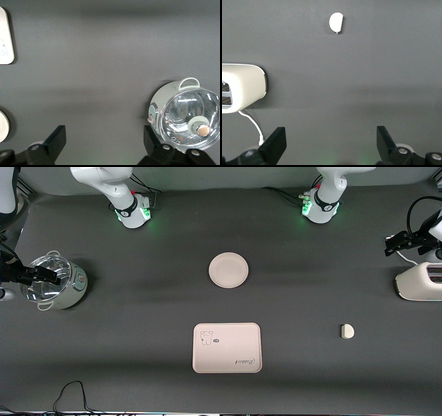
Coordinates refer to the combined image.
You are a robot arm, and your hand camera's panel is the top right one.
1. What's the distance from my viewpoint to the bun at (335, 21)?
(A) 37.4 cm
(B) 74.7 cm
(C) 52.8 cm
(C) 52.8 cm
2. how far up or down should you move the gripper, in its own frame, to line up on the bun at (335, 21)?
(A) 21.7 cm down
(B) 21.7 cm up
(B) 21.7 cm up
